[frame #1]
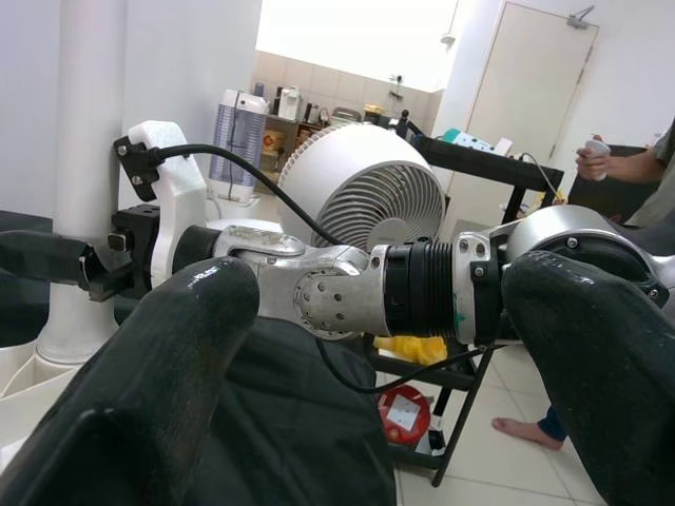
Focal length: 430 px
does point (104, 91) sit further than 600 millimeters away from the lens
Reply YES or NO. NO
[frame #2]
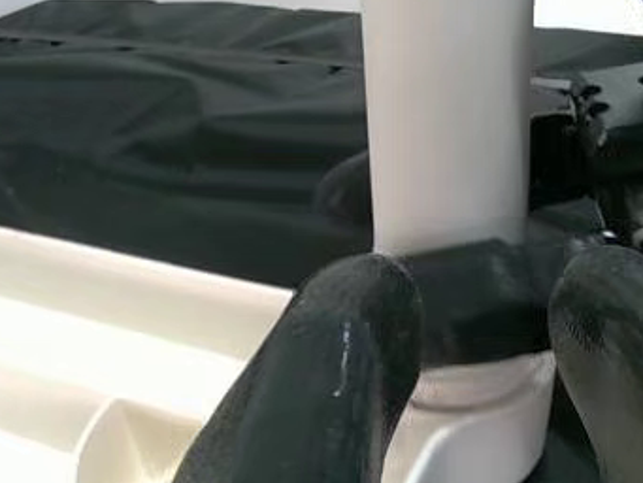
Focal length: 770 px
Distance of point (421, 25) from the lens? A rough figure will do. 158 millimeters
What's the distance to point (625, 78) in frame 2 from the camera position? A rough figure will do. 180 millimeters
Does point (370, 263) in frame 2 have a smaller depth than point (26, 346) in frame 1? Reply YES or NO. YES
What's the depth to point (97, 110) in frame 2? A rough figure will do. 406 millimeters
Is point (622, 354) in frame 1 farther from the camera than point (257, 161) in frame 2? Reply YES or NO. NO
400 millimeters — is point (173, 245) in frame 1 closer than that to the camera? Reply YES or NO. YES
